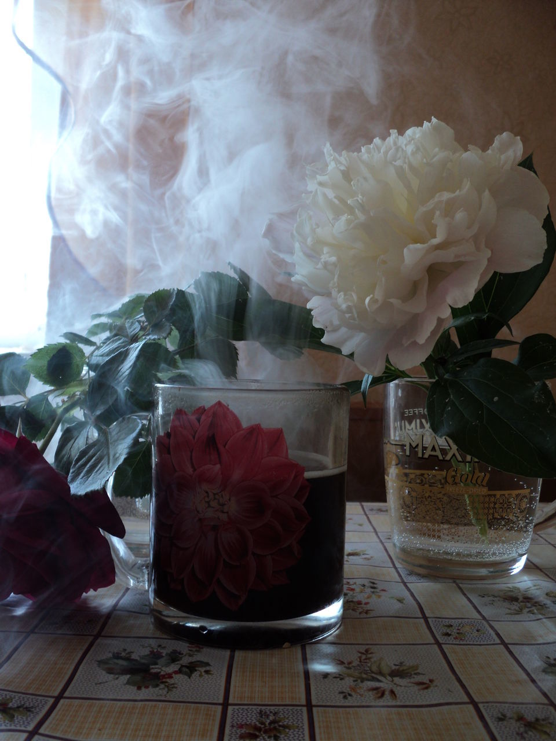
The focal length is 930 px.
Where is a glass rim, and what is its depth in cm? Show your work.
Pixel: (258, 386)
Edge pixels: (153, 386), (348, 389)
Apparent span = √((348 − 153)² + (389 − 386)²) = 195 px
Actual span ≈ 8.1 cm
Depth = focal length × actual span ÷ apparent span = 930 × 8.1 ÷ 195 = 38.6 cm
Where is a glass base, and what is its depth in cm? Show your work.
Pixel: (247, 628)
Edge pixels: (153, 624), (337, 628)
Apparent span = √((337 − 153)² + (628 − 624)²) = 184 px
Actual span ≈ 7.2 cm
Depth = focal length × actual span ÷ apparent span = 930 × 7.2 ÷ 184 = 36.4 cm
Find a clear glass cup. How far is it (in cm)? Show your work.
Pixel: (249, 513)
Edge pixels: (242, 646), (253, 381)
Apparent span = √((253 − 242)² + (646 − 381)²) = 265 px
Actual span ≈ 10.3 cm
Depth = focal length × actual span ÷ apparent span = 930 × 10.3 ÷ 265 = 36.1 cm
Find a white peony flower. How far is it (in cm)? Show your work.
Pixel: (412, 238)
Edge pixels: (314, 312), (520, 156)
Apparent span = √((520 − 314)² + (312 − 156)²) = 258 px
Actual span ≈ 10.7 cm
Depth = focal length × actual span ÷ apparent span = 930 × 10.7 ÷ 258 = 38.6 cm
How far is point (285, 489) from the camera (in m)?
0.36
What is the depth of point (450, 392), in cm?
40.7
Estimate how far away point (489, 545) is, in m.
0.46
